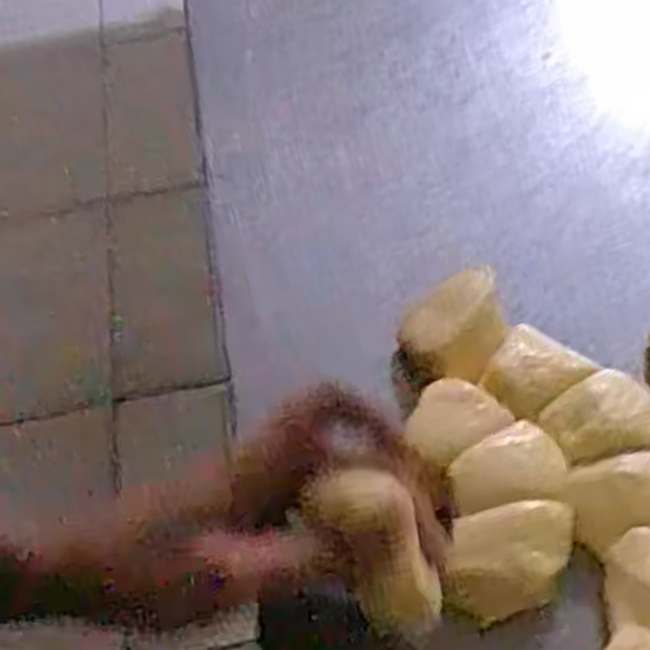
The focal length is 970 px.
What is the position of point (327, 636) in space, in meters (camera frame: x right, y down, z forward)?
(0.001, 0.111, 0.339)

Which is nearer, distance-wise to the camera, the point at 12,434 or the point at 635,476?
the point at 12,434

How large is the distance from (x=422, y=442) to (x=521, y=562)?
0.064 meters

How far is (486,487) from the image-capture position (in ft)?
1.271

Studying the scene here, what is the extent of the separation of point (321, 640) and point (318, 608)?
11 mm

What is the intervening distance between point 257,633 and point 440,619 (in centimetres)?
6.8

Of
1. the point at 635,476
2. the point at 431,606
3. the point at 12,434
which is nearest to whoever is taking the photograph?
the point at 12,434

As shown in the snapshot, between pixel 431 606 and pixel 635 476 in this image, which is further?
pixel 635 476

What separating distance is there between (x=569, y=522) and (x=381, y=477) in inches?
3.50

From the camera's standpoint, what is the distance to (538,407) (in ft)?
1.325

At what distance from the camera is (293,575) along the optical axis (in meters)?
0.338

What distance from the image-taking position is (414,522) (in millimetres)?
347

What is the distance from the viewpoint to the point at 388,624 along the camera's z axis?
0.342 metres

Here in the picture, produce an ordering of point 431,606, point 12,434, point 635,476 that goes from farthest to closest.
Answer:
point 635,476
point 431,606
point 12,434

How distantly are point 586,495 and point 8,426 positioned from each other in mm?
220

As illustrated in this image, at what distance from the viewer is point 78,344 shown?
325 millimetres

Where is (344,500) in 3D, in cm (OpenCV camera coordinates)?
(0.7, 6.2, 34.0)

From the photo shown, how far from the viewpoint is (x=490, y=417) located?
0.404 m

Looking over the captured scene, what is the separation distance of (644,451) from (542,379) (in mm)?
51

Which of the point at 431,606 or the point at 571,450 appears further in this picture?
the point at 571,450

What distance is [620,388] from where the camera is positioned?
0.406m

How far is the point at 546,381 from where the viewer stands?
16.13 inches

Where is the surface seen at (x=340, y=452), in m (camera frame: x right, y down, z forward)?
(0.006, 0.046, 0.342)
